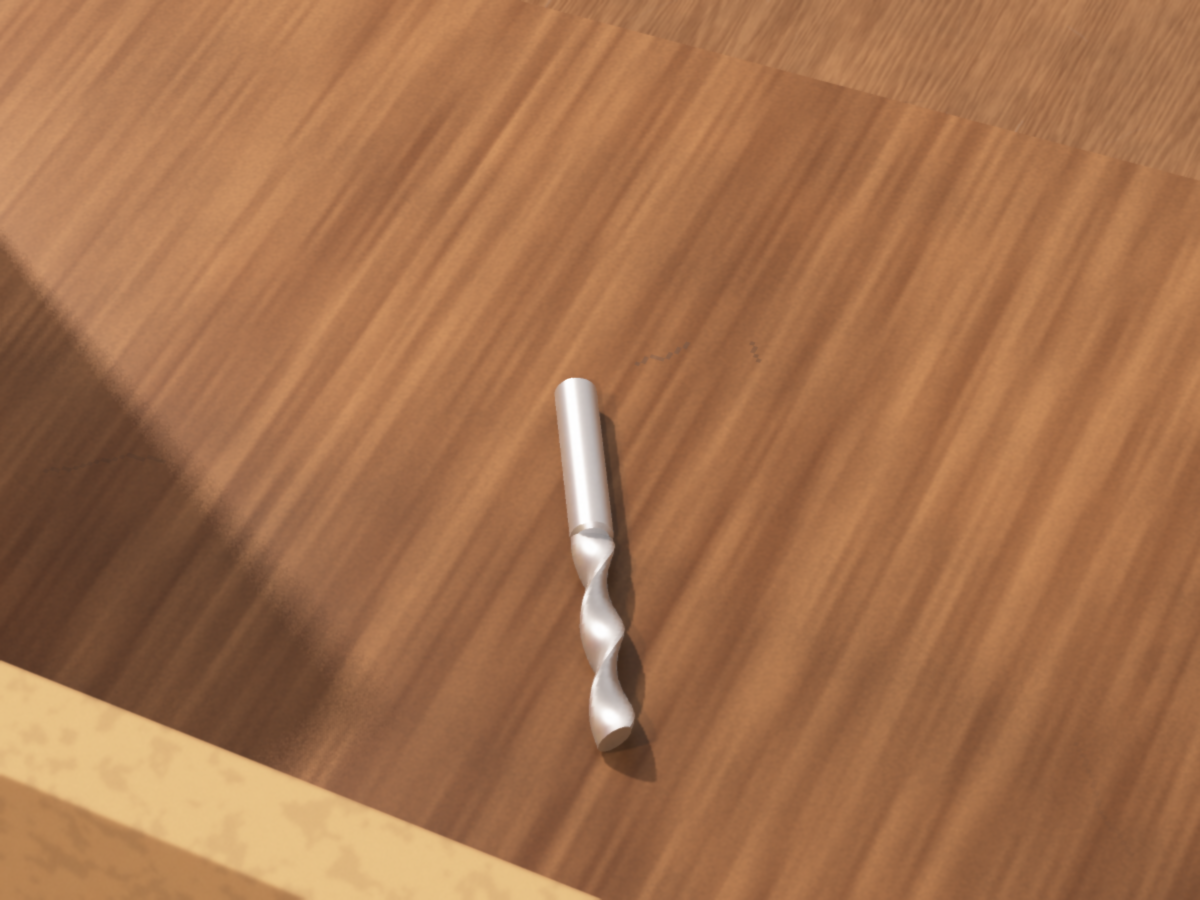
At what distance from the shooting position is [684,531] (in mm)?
547

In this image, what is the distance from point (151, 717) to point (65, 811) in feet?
0.956

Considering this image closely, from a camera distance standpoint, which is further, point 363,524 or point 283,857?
point 363,524

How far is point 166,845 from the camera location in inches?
9.14

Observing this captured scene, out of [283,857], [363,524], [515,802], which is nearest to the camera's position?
[283,857]

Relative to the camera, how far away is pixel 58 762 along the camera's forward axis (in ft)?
0.776

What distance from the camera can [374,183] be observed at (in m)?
0.600

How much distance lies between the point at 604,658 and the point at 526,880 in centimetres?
29.3

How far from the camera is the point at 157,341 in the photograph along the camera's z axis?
57.7cm

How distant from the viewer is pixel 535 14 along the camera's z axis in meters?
0.629

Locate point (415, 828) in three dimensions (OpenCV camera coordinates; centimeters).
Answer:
(-1.1, 2.3, 23.2)

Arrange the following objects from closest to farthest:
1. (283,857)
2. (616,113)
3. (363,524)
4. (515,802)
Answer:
(283,857) → (515,802) → (363,524) → (616,113)

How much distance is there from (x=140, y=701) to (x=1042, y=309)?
0.153 meters

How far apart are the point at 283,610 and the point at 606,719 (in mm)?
53

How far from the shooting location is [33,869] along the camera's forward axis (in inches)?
9.54

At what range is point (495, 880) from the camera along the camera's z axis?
0.229m

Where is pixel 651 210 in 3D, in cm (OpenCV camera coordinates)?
(0.8, -3.8, 59.4)

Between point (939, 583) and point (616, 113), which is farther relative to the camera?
point (616, 113)

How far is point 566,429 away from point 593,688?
1.96 inches

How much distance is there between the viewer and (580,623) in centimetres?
53.0

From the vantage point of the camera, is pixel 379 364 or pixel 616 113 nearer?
pixel 379 364

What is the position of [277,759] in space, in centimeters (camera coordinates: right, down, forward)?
(-4.5, 4.3, 51.9)

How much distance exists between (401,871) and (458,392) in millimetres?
340
